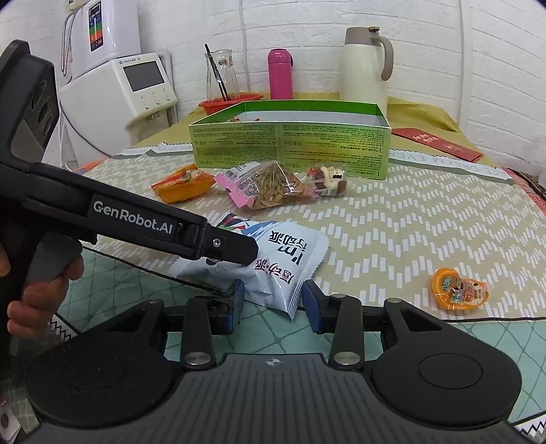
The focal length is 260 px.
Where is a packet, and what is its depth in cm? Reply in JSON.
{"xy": [256, 185], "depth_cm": 24.2}
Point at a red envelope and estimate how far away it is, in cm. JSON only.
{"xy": [469, 154], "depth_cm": 38.1}
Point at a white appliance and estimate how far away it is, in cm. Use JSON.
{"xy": [118, 103], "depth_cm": 61.8}
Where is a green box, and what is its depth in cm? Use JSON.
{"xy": [300, 134], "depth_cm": 30.3}
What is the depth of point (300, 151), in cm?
31.7
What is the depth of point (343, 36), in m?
0.565
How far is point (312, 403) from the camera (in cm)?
4.2
